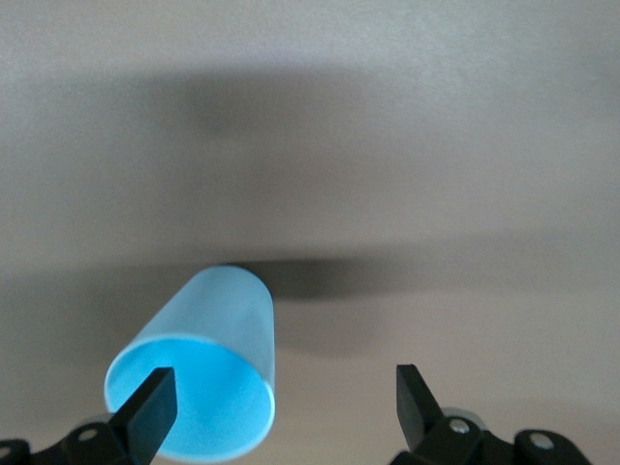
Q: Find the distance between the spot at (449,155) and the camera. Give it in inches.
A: I'd estimate 7.8 inches.
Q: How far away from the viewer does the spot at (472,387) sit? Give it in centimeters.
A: 26.3 centimeters or so.
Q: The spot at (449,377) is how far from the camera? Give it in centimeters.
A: About 26.0 centimeters.
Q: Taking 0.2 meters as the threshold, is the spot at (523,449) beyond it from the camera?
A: no
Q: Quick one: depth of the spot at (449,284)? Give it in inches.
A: Close to 9.1 inches.
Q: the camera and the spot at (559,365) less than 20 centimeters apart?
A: no
